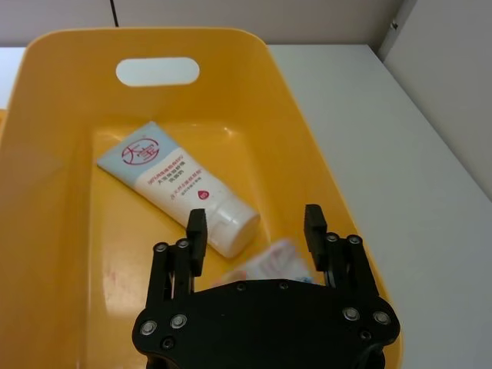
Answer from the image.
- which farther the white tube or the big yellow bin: The white tube.
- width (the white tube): 54 millimetres.
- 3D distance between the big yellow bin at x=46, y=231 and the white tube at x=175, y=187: 102 millimetres.
